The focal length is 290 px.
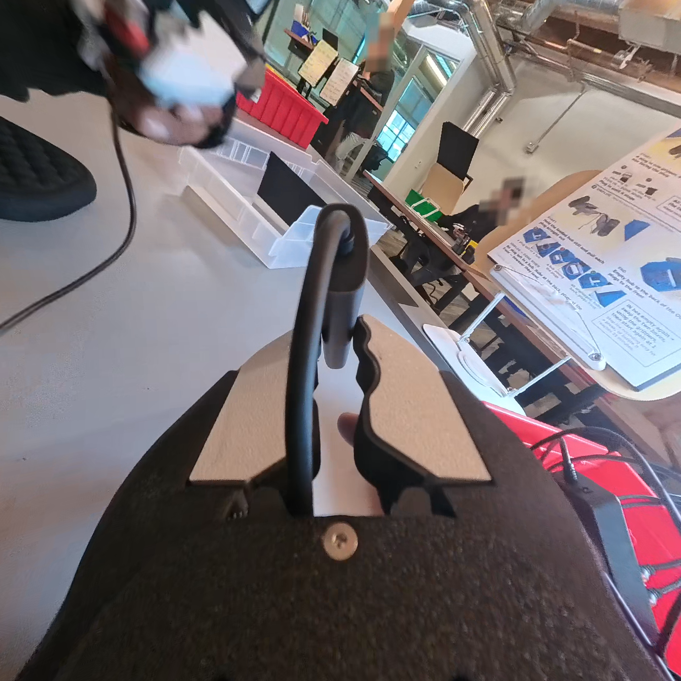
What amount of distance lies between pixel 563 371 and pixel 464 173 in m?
1.363

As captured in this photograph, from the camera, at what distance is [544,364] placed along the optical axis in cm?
149.2

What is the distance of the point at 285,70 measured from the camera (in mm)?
4316

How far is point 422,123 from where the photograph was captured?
14.893 ft

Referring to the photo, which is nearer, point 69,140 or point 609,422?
point 69,140

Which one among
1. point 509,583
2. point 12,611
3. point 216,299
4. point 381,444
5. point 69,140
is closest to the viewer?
point 509,583

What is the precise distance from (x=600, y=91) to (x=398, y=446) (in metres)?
5.723

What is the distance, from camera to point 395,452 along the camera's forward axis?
68 mm

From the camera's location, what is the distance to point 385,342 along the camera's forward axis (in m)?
0.109

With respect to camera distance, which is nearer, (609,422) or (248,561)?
(248,561)

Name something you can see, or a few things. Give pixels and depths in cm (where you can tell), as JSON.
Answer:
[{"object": "clear tray", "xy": [228, 199]}, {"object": "hub", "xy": [344, 294], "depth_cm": 9.3}, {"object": "grey table", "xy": [184, 313], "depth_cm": 24.8}]

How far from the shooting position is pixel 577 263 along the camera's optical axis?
43.8cm

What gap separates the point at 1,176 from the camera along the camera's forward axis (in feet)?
0.697

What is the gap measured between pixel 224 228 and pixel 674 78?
16.884 feet

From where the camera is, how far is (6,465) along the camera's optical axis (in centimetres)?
13.0

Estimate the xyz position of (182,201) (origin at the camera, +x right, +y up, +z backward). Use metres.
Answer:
(-0.205, 0.180, -0.370)

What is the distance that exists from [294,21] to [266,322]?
4.274 m

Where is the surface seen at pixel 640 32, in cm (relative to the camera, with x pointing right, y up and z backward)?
(239.8, 246.0, -228.2)
